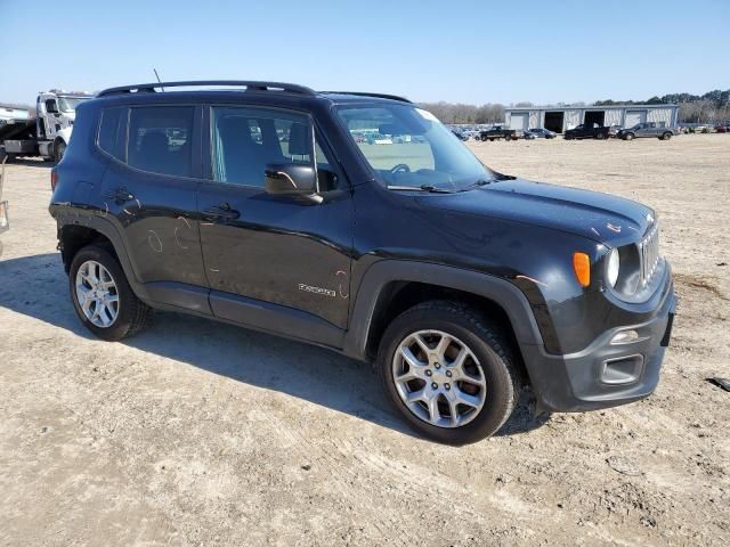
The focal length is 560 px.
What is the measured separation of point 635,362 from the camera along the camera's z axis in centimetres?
295

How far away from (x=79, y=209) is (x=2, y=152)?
3141 millimetres

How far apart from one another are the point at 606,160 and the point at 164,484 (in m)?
25.7

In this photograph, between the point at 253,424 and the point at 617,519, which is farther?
the point at 253,424

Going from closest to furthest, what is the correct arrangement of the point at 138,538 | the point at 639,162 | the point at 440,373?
1. the point at 138,538
2. the point at 440,373
3. the point at 639,162

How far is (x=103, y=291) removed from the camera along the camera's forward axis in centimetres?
464

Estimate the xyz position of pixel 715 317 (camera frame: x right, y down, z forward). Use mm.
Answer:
(3125, 391, 5023)

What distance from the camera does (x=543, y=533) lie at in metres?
2.55

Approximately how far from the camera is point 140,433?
3.35 meters

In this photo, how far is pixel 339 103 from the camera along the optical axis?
3.57 metres

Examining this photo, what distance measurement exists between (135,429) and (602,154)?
99.6ft

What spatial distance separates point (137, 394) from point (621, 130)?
54833 millimetres

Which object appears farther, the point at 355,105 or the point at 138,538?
the point at 355,105

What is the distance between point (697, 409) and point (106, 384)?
3.93 m

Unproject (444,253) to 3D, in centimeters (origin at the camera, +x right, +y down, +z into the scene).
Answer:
(41, -10, 293)

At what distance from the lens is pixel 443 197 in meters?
3.19

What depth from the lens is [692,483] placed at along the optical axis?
113 inches

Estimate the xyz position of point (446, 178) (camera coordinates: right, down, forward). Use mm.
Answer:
(534, -624, 3693)

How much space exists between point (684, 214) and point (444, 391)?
899cm

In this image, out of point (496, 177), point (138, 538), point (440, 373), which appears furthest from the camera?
point (496, 177)

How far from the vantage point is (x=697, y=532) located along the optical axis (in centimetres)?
253

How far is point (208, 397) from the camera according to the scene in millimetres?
3779

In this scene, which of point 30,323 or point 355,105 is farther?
point 30,323
